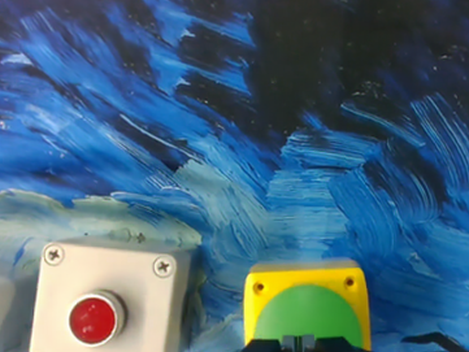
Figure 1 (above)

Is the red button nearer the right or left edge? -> left
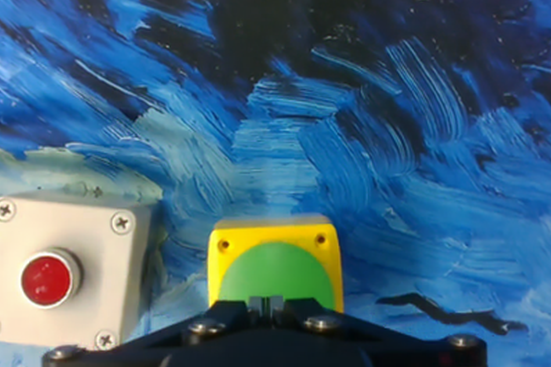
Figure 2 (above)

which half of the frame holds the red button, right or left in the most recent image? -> left
